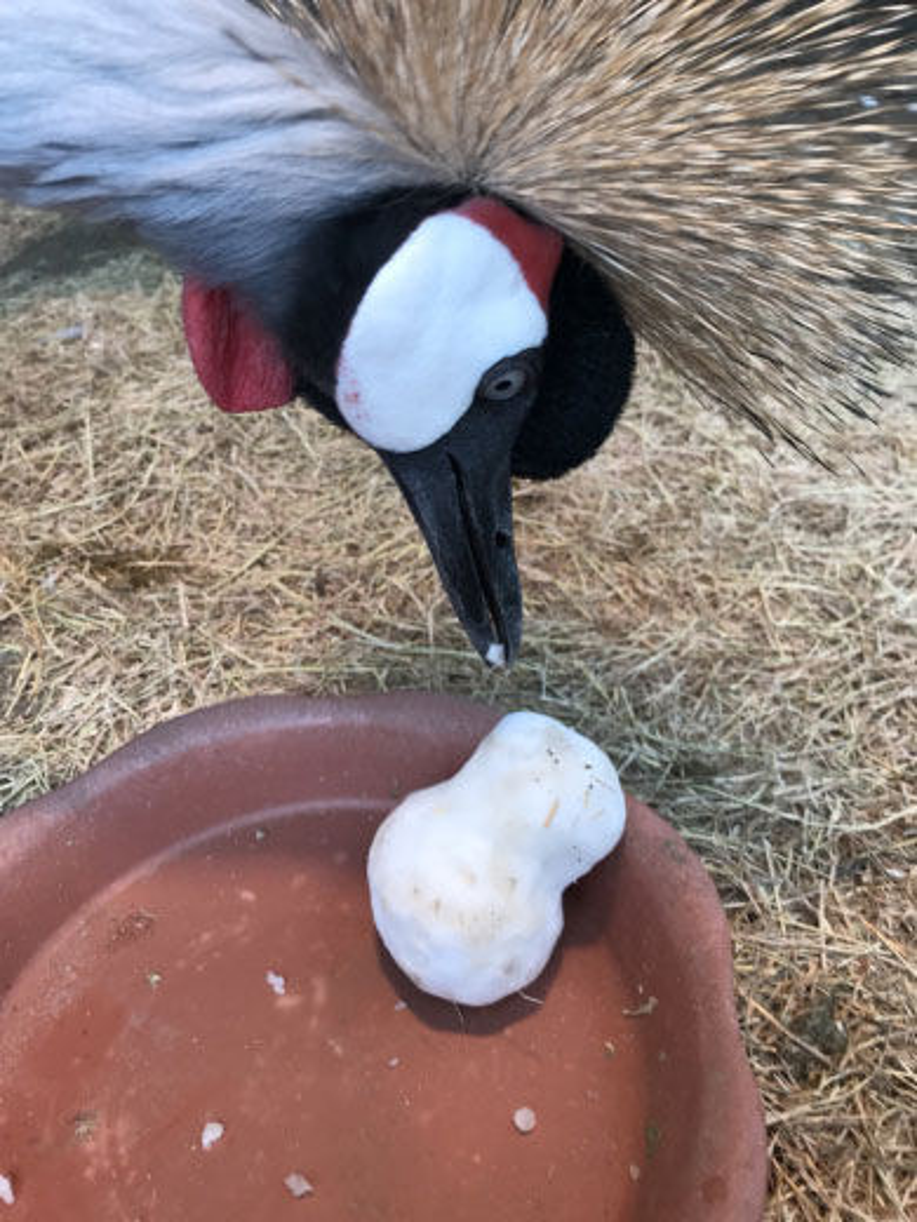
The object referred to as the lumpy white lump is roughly 8 centimeters long.
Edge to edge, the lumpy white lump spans 6 centimeters.
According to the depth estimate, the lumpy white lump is 48 centimeters from the camera.
